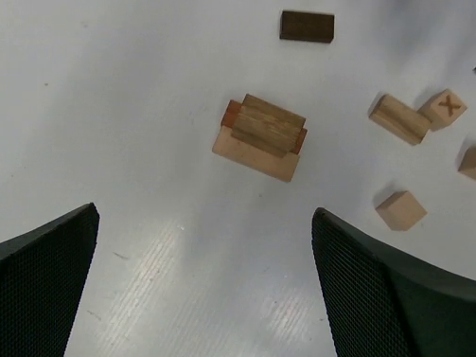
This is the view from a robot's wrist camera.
Which of the brown wood block @ column 308, row 26 or the tan block @ column 400, row 211 survives longer if the picture is cropped upward from its bottom?
The brown wood block.
Would pulling the tan block @ column 400, row 211 to the right bring it closer to the centre of the photo?
No.
If a tape measure were stretched from the tan block @ column 400, row 211 to the brown wood block @ column 308, row 26, which way would it unroll in the image, right or left?
Left.
Which of the tan block @ column 400, row 211 or the brown wood block @ column 308, row 26 leaves more empty space between itself and the bottom of the image?
The brown wood block.
